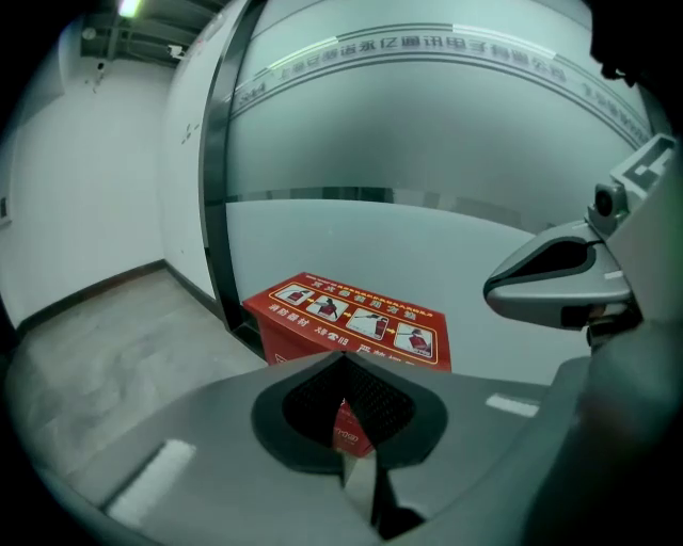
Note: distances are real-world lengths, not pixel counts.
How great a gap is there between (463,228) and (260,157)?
607mm

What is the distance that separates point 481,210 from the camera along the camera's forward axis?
0.26 meters

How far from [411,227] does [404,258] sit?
0.08 m

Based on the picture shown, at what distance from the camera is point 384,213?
35.4cm

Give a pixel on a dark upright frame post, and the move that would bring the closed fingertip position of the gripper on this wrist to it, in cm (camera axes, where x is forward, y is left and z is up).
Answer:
[219,192], offset (46.5, 55.4, 40.9)

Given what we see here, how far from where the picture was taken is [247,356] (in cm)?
81.1

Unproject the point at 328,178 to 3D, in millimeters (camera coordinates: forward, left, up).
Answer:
(374, 34, 237)

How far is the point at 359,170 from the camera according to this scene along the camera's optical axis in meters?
0.34

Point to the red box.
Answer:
(353,326)

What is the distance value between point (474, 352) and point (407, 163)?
553mm

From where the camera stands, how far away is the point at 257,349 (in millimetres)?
819

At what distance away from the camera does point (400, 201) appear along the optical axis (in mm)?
328

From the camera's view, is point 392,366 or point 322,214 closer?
point 392,366

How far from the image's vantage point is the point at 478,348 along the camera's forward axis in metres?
0.37

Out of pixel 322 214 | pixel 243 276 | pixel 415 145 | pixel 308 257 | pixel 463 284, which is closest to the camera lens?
pixel 415 145

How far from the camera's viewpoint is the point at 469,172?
0.792ft

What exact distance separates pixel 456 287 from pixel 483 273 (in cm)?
7.3

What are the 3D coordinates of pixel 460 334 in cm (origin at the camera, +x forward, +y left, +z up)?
(38.1, -33.9, -17.9)

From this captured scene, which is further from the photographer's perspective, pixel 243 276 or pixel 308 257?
pixel 243 276
